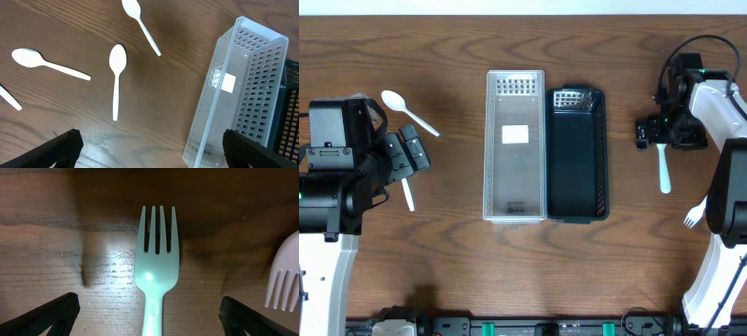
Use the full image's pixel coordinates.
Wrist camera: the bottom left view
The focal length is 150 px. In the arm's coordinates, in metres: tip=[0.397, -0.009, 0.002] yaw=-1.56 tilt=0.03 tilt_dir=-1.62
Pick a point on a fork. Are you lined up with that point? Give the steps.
Fork: pixel (155, 261)
Going straight down, the gripper lands at: (147, 301)
Error right in the image: about 0.004 m
Error up in the image: about 0.030 m
Image right, in the arm's axes = (cos(yaw), sin(yaw)) = (cos(-1.56), sin(-1.56)) = (0.011, -1.000)
Image up, in the arm's axes = (-sin(yaw), cos(yaw)) = (1.000, 0.011)
Move = error right * image right + error up * image up = 0.004 * (0.011, -1.000) + 0.030 * (1.000, 0.011) = (0.030, -0.004) m
Target = tip + move = (0.397, -0.009) + (0.030, -0.004) = (0.427, -0.013) m
Length of the move = sqrt(0.030^2 + (-0.004)^2) = 0.030 m
Lined up (within 0.02 m)? 0.030 >= 0.02, so no
